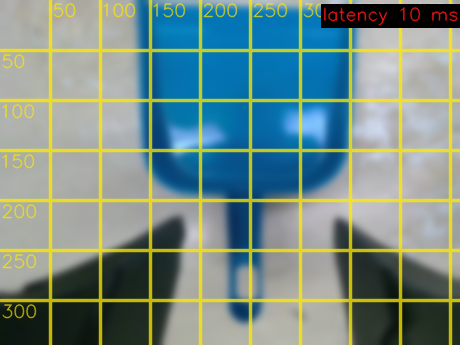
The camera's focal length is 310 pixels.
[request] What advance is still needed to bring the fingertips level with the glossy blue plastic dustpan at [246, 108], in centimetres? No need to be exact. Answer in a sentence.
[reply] It's 8cm.
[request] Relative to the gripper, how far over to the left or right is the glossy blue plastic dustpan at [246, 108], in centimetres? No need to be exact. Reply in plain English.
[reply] Roughly 1cm to the left for the glossy blue plastic dustpan at [246, 108].
